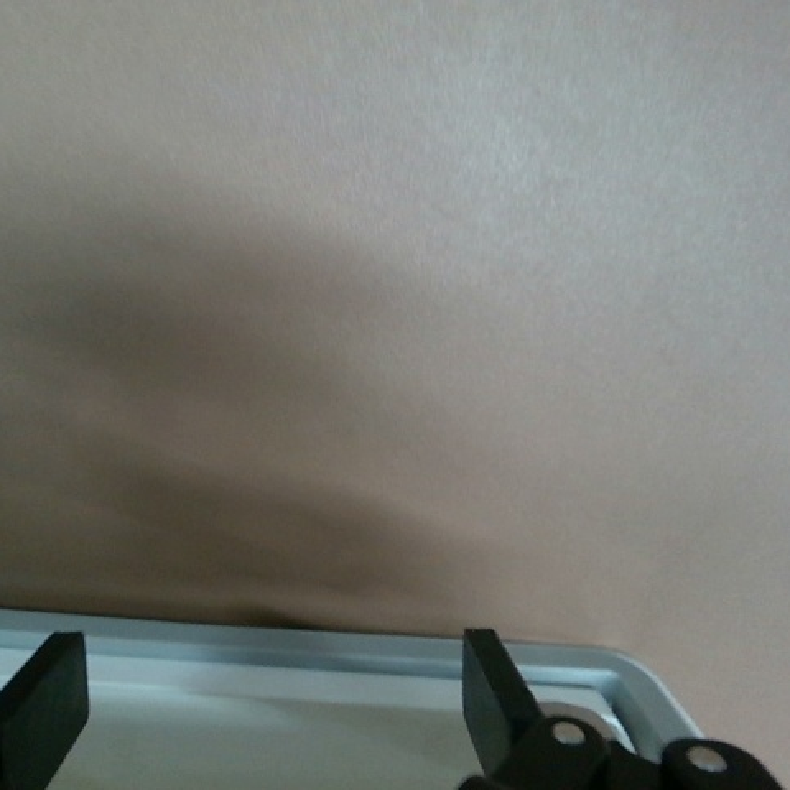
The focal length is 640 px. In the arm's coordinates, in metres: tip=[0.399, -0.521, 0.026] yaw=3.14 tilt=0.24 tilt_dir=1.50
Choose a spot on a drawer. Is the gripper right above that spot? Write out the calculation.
Drawer: at (282, 710)
Going straight down, the gripper lands at: (286, 577)
Offset right in the image ~ 0.000 m
Offset up in the image ~ -0.027 m
Image right, in the arm's axes = (cos(yaw), sin(yaw)) = (cos(3.14), sin(3.14)) = (-1.000, 0.002)
Image up, in the arm's axes = (-sin(yaw), cos(yaw)) = (-0.002, -1.000)
Move = offset right * image right + offset up * image up = 0.000 * (-1.000, 0.002) + (-0.027) * (-0.002, -1.000) = (0.000, 0.027) m
Target = tip + move = (0.399, -0.521) + (0.000, 0.027) = (0.399, -0.494) m
Distance to move = sqrt(0.000**2 + 0.027**2) = 0.027 m
Lined up (within 0.02 m)? 0.027 >= 0.02, so no
